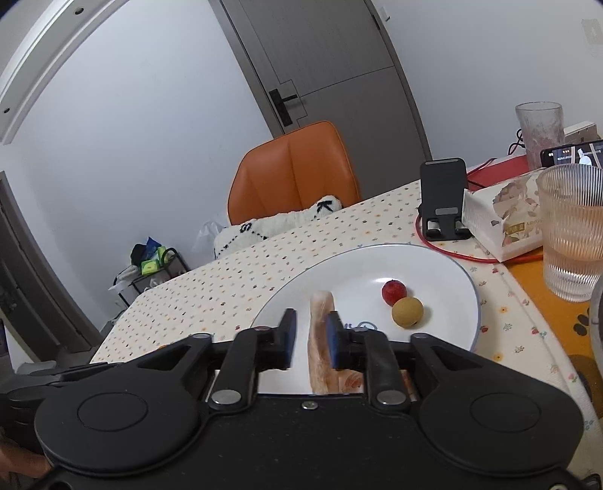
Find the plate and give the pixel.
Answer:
(433, 271)

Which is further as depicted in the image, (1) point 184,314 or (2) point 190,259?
(2) point 190,259

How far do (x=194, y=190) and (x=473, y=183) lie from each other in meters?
1.702

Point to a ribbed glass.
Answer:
[573,230]

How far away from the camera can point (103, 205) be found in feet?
5.705

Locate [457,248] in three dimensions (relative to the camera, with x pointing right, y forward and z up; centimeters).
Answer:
(16.9, 29.2, 0.1)

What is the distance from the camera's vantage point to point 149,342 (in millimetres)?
393

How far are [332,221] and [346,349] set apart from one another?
1.377ft

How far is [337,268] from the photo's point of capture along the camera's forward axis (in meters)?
0.304

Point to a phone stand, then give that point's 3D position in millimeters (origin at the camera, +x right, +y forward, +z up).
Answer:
(444,196), at (172, 326, 67)

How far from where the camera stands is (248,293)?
1.317 feet

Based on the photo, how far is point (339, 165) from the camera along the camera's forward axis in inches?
26.53

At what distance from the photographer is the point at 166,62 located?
1.316m

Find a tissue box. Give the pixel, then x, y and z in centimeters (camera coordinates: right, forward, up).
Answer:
(501, 222), at (17.4, 21.3, 2.4)

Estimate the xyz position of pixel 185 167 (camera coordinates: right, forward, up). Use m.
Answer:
(-0.812, 1.653, 0.531)

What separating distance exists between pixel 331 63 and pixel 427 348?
66.78 inches

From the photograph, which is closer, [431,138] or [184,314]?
[184,314]

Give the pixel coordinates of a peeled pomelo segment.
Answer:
[320, 339]

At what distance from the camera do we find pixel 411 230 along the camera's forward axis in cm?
36.7

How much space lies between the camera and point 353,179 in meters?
0.650

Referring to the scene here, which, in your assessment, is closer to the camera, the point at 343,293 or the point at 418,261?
the point at 418,261

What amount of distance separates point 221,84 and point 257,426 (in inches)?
70.55

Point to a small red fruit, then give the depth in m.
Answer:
[394,292], 0.249 m
